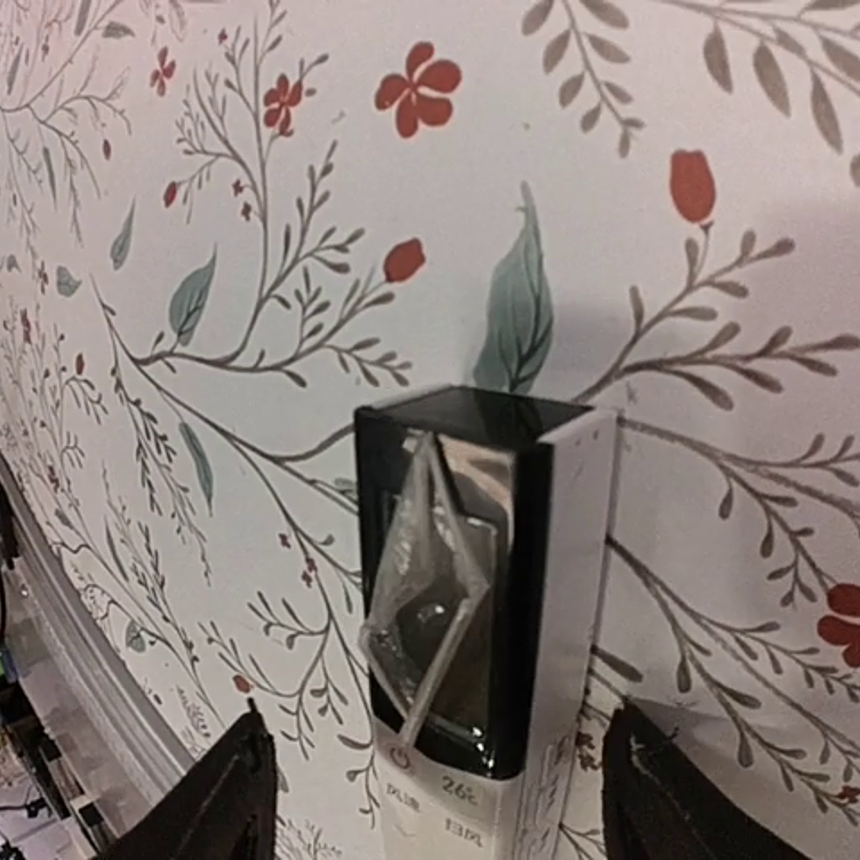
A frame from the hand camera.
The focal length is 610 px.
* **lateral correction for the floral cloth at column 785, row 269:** right
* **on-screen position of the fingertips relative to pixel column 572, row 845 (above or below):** above
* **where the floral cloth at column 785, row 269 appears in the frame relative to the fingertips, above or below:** above
